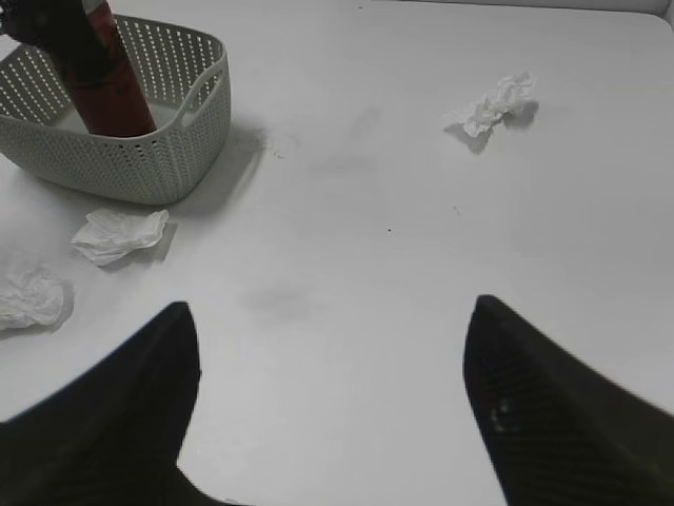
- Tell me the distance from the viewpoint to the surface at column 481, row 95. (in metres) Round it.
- approx. 0.54 m
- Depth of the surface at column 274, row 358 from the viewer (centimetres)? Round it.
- approx. 38 cm
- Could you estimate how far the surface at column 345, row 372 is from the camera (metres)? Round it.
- approx. 0.37 m
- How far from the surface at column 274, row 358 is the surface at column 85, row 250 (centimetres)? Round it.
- approx. 20 cm
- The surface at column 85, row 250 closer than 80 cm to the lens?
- yes
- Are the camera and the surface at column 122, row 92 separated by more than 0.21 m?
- yes
